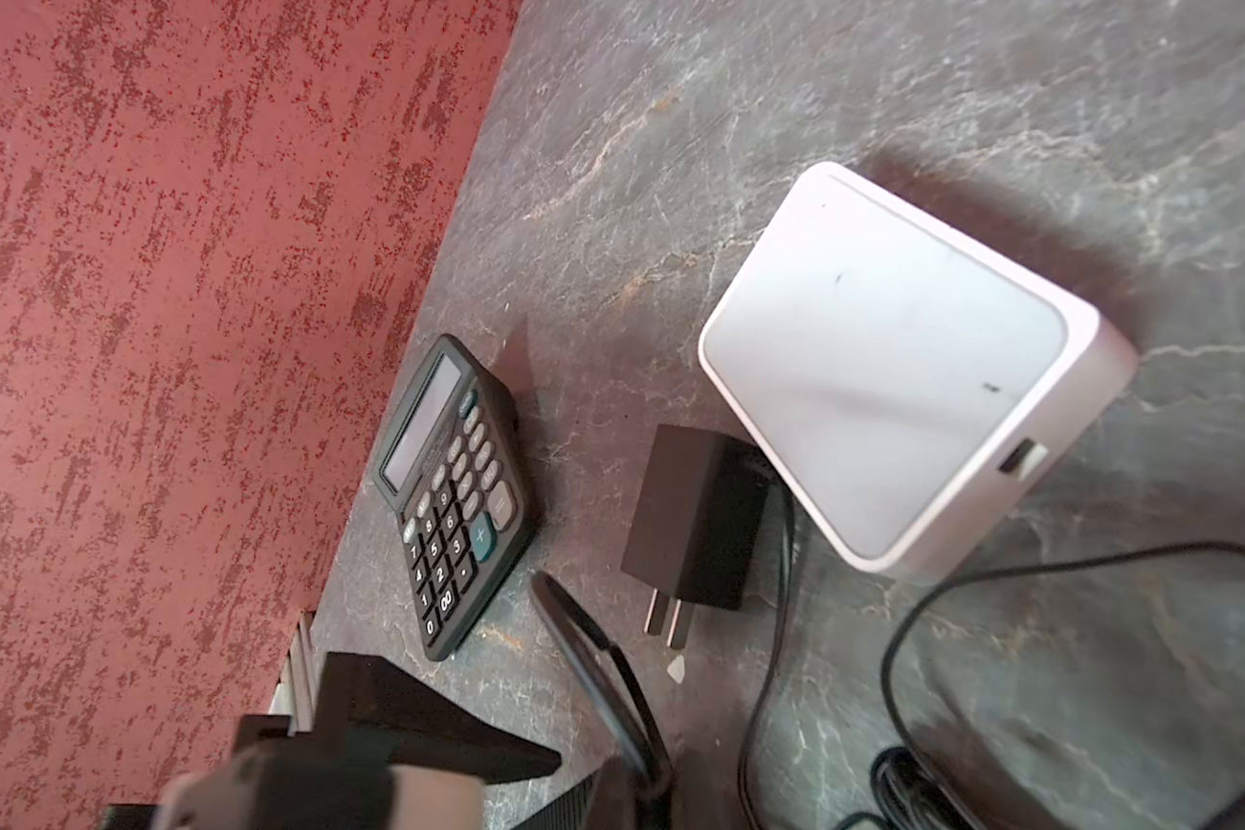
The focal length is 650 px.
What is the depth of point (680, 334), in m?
0.27
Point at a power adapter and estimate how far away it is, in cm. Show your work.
Location: (694, 526)
Edges: (630, 524), (753, 556)
Size in pixels = √((753 - 630)² + (556 - 524)²) = 127 px
Physical size ≈ 4.1 cm
Depth = focal length · physical size / size in pixels = 650 · 4.1 / 127 = 21.0 cm
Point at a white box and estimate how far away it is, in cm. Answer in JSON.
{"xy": [896, 375], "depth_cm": 15.3}
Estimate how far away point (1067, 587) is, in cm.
13.3
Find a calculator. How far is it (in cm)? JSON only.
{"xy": [454, 504], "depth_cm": 36.2}
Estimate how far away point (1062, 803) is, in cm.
12.4
